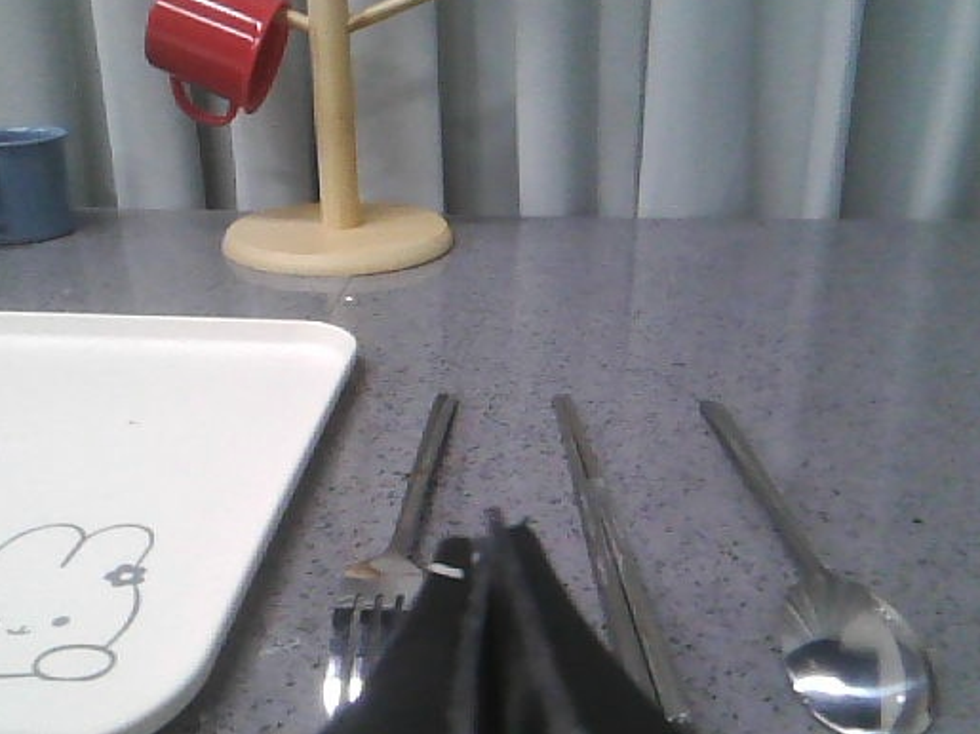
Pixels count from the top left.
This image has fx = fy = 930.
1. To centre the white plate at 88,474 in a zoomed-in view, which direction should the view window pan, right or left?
left
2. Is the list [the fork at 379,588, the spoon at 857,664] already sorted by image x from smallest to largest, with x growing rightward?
yes
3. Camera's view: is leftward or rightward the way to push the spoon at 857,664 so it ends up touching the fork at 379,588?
leftward
